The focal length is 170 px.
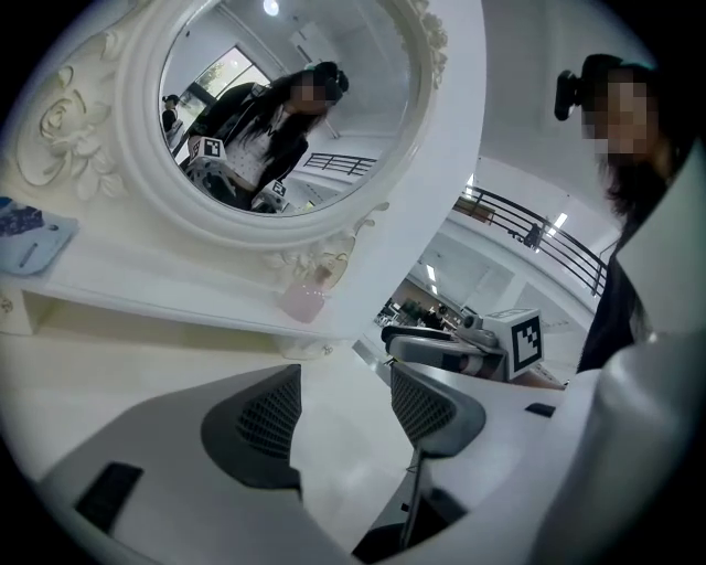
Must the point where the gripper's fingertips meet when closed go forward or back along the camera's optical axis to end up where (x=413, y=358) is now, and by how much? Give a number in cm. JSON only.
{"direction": "forward", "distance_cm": 5.0}

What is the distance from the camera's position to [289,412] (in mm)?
92

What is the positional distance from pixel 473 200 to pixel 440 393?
379.9cm

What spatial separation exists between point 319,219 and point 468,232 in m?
3.060

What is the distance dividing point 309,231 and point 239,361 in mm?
256

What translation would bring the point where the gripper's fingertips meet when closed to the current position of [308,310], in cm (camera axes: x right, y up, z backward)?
(-8.5, 0.2, -18.4)

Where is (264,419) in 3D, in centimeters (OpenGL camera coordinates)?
(-4.6, -7.4, -6.8)

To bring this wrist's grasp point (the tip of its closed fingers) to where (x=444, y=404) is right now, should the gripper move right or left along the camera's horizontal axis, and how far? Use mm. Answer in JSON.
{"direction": "right", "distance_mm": 36}

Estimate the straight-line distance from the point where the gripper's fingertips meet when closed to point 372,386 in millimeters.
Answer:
378

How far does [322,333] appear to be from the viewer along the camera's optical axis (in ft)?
1.042

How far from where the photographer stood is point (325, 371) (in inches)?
13.84

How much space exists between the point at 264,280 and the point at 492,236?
3.144 meters

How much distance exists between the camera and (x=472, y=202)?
2582 millimetres

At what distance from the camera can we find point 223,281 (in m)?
0.225

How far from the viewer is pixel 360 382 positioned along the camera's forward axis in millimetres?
392

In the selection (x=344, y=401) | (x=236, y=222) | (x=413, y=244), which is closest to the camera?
(x=236, y=222)

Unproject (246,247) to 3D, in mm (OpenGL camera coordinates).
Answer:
(-165, 55, -236)

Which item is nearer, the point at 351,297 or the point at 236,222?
the point at 236,222

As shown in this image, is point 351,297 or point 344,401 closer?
point 344,401

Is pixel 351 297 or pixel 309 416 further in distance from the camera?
pixel 351 297

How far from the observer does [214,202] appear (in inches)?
7.18

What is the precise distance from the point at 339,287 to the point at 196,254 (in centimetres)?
34.8

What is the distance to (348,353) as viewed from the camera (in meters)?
0.493

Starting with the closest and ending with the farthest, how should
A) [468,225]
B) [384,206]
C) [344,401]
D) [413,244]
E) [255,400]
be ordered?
[255,400] < [344,401] < [384,206] < [413,244] < [468,225]

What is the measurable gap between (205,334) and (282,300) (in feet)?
0.469

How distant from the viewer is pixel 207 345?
19.9 centimetres

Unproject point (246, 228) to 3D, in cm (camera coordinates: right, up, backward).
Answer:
(-15.7, 8.0, -22.1)
